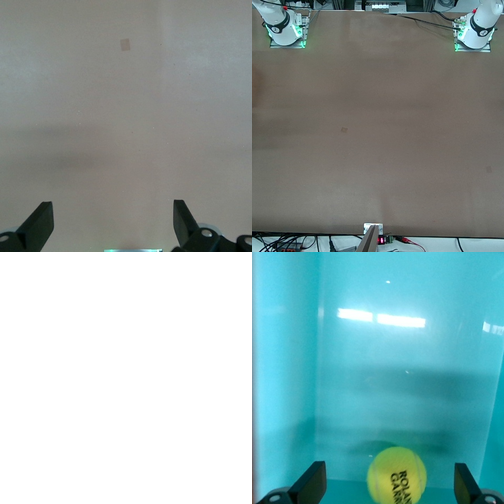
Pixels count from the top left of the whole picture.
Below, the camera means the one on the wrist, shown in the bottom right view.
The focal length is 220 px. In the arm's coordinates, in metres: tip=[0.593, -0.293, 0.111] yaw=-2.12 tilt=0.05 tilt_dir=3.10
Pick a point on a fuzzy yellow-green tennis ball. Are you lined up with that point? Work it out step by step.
Fuzzy yellow-green tennis ball: at (396, 478)
Where the gripper would land: (394, 423)
Error right in the image ≈ 0.002 m
Error up in the image ≈ -0.044 m
Image right, in the arm's axes = (cos(yaw), sin(yaw)) = (cos(-2.12), sin(-2.12)) = (-0.522, -0.853)
Image up, in the arm's axes = (-sin(yaw), cos(yaw)) = (0.853, -0.522)
Move = error right · image right + error up · image up = 0.002 · (-0.522, -0.853) + (-0.044) · (0.853, -0.522) = (-0.039, 0.021) m
Target = tip + move = (0.593, -0.293) + (-0.039, 0.021) = (0.554, -0.272) m
Length of the move = √((-0.039)² + 0.021²) = 0.044 m
Lined up (within 0.02 m)? 0.044 ≥ 0.02, so no
